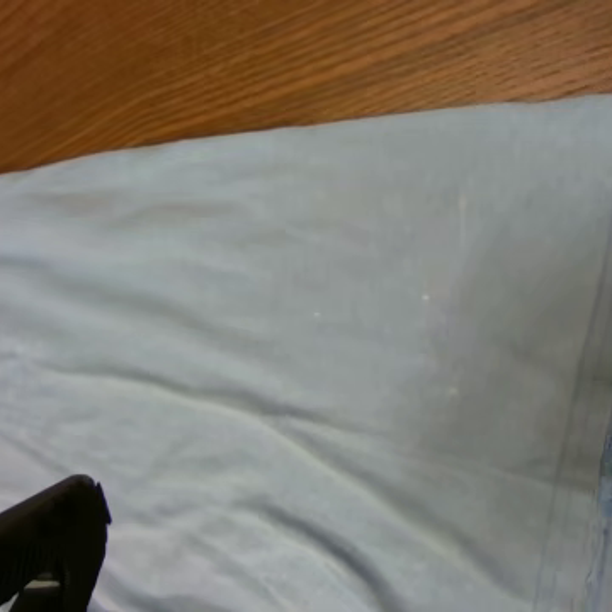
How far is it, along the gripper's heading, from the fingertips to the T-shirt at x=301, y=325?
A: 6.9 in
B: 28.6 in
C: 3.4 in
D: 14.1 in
A
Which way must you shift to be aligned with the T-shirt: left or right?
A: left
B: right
A
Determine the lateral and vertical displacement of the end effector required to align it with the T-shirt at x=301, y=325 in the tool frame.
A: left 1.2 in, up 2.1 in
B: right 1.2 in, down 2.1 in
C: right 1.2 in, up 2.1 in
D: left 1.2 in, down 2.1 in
D
